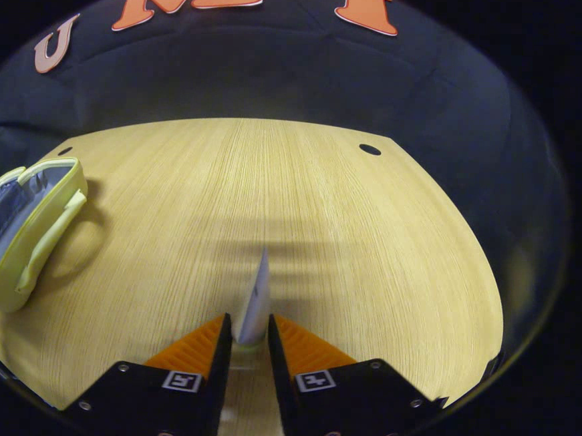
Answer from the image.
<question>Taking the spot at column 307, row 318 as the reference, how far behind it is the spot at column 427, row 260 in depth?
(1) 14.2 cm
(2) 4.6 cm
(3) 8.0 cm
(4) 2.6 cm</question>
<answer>3</answer>
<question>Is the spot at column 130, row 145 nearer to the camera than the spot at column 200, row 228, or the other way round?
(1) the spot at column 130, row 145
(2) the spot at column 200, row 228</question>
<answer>2</answer>
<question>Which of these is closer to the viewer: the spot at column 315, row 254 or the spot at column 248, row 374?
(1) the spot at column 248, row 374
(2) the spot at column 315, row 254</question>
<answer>1</answer>
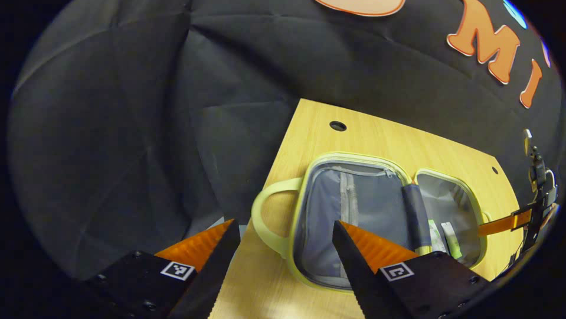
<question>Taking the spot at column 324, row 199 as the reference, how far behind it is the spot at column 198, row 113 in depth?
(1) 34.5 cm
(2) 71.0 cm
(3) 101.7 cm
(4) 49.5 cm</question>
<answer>1</answer>
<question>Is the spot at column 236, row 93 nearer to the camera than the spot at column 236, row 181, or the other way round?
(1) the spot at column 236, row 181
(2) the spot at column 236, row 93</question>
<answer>2</answer>
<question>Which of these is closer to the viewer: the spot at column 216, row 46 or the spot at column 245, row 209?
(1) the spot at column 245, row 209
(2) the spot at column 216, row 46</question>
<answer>2</answer>
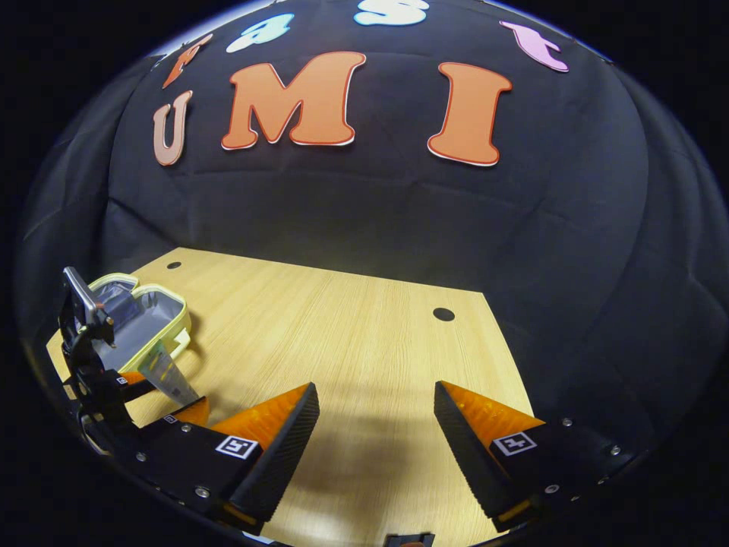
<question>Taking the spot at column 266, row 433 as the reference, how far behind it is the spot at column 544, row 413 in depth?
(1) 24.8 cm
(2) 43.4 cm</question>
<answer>2</answer>
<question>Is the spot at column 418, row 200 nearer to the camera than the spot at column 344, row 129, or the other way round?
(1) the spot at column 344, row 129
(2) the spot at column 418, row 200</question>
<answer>1</answer>
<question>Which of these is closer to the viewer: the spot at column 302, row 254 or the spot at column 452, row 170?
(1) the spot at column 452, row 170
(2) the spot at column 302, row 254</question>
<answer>1</answer>
